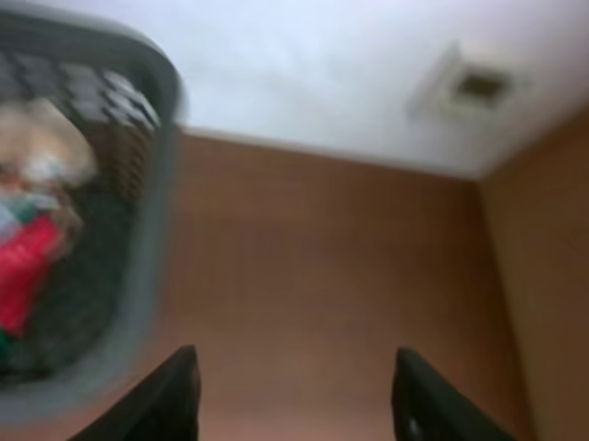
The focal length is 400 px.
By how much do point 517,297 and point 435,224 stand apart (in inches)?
7.13

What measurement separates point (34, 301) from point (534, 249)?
0.724 m

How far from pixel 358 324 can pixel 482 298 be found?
0.241 meters

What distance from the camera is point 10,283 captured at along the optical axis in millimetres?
399

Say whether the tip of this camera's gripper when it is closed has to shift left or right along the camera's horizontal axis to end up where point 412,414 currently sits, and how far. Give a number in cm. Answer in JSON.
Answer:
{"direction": "right", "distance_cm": 2.3}

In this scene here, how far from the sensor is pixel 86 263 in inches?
19.25

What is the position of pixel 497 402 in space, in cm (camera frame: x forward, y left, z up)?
(59.8, -30.9, -27.7)

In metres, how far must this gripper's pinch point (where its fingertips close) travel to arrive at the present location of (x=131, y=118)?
0.384

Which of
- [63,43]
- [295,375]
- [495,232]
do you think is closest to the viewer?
[63,43]

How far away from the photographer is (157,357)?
49.8 centimetres

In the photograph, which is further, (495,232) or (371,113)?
(495,232)

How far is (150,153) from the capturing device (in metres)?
0.312

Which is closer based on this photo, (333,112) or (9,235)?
(9,235)

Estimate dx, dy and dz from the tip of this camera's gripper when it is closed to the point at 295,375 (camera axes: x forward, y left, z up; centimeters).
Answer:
(44.0, -0.1, -17.4)

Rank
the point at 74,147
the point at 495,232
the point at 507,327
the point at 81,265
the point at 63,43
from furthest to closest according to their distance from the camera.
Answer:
the point at 495,232 → the point at 507,327 → the point at 81,265 → the point at 74,147 → the point at 63,43

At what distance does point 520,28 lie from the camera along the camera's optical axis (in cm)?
49.5

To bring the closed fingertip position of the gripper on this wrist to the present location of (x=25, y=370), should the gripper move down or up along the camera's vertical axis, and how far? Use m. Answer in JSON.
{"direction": "down", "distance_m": 0.126}

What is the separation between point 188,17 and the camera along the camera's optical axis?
0.466m

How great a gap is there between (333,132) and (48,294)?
1.547 ft

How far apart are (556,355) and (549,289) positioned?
0.324 ft

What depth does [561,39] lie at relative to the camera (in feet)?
1.674

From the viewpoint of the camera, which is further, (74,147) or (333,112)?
(333,112)

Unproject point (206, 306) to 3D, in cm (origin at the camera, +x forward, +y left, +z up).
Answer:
(54.1, 11.9, -11.7)

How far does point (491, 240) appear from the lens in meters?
0.736

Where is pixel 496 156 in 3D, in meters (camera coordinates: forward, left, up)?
(0.736, -0.377, 0.120)

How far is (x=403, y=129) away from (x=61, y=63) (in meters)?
0.501

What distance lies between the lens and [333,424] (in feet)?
1.709
